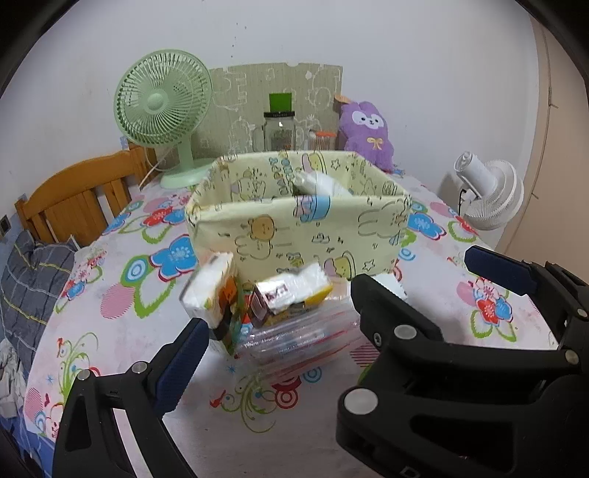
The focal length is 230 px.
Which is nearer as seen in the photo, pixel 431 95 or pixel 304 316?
pixel 304 316

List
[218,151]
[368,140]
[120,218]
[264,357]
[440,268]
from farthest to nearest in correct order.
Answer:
1. [218,151]
2. [368,140]
3. [120,218]
4. [440,268]
5. [264,357]

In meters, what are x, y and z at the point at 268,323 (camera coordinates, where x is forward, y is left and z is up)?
(0.161, 0.021, -0.048)

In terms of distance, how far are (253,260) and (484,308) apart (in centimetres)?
26.6

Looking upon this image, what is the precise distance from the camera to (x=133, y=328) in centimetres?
18.3

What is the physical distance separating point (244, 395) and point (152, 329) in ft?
0.384

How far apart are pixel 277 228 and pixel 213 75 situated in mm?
576

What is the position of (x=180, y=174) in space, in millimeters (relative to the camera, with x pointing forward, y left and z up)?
(467, 278, 200)

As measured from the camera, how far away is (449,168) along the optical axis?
68.5 cm

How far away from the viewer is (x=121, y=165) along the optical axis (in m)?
0.500

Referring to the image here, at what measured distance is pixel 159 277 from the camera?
0.240 m

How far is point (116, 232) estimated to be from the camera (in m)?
0.320

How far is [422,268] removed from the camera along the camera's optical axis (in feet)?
0.822

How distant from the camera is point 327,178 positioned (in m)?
0.240

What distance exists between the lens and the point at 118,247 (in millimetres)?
285

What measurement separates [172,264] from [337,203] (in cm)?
21.5

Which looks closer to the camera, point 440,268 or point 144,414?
point 144,414

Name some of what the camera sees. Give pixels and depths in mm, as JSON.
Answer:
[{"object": "tilted tissue pack", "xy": [211, 290], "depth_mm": 135}]
